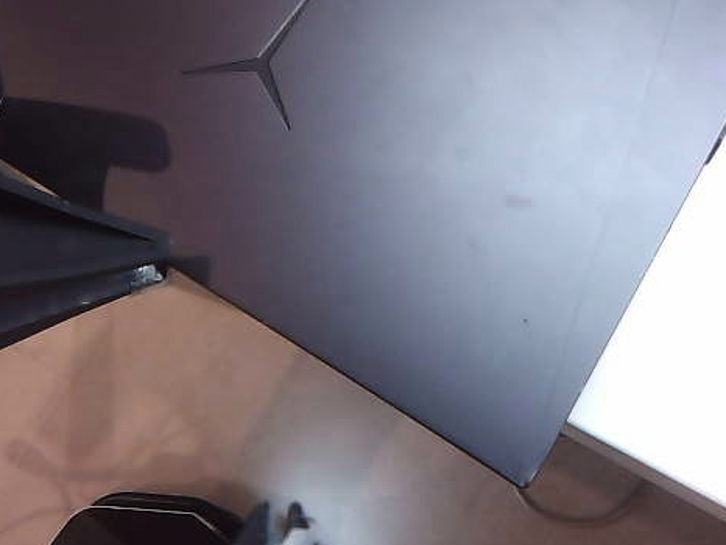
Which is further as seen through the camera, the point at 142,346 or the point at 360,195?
the point at 142,346

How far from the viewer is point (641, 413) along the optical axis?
0.853 ft

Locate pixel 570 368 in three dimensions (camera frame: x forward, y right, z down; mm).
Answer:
(243, 70, 32)

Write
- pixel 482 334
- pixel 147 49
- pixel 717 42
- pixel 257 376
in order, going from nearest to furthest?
pixel 482 334, pixel 717 42, pixel 147 49, pixel 257 376

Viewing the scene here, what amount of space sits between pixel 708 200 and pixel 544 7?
0.338 feet

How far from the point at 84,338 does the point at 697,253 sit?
3.367 ft

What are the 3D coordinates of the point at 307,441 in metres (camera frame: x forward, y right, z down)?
(1.016, -0.078, 0.238)

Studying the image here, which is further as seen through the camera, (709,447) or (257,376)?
(257,376)

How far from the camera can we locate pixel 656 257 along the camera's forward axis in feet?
0.908

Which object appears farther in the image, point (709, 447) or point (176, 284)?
point (176, 284)

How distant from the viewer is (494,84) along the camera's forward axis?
28.4cm

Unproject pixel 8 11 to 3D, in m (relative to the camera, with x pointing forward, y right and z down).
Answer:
(0.346, -0.178, -0.131)

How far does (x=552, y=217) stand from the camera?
0.259 meters

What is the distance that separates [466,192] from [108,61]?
183 millimetres

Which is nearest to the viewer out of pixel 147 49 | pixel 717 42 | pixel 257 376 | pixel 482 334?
pixel 482 334

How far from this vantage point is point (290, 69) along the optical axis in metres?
0.308

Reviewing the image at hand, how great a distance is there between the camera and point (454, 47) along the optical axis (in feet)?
0.968

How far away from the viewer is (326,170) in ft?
0.935

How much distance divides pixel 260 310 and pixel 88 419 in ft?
3.020

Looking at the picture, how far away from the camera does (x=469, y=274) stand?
0.257 m

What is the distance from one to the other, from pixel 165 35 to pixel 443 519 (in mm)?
794

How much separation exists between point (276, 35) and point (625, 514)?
82.8 cm

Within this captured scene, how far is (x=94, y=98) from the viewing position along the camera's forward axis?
1.047 ft
